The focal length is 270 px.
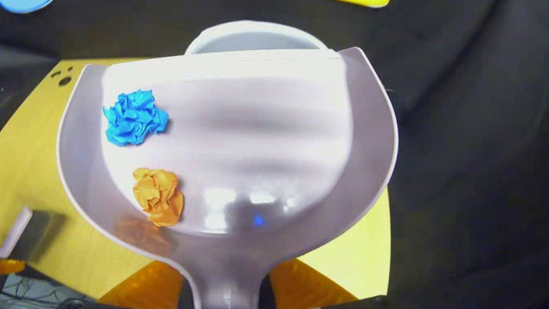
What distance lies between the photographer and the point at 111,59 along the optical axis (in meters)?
0.644

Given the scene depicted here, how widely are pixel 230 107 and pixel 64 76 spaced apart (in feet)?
2.742

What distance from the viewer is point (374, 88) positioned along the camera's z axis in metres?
0.148

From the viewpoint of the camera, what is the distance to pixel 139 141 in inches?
5.71

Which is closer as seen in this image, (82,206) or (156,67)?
(82,206)

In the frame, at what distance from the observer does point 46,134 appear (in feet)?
1.640

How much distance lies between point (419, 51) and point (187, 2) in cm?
61.1

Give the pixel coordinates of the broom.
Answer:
(17,230)

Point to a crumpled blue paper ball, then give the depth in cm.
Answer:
[134,117], 14.6 cm

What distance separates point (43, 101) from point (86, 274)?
24.22 inches

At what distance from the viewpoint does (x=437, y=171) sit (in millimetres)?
565

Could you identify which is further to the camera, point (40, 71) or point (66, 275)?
point (40, 71)

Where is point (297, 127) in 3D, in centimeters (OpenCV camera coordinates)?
(1.5, -1.9, 16.1)

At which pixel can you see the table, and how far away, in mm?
(29, 160), 458 mm

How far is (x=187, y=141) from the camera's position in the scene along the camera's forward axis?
0.153 meters

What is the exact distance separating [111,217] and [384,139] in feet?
0.486

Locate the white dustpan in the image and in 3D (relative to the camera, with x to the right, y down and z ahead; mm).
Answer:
(263, 136), at (-6, -13, 157)

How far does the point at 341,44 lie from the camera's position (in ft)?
1.961

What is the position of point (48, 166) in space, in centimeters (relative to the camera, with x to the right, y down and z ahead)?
(-56.2, 5.0, 46.7)

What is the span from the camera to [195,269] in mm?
101

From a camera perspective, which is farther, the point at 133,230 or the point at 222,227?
the point at 222,227
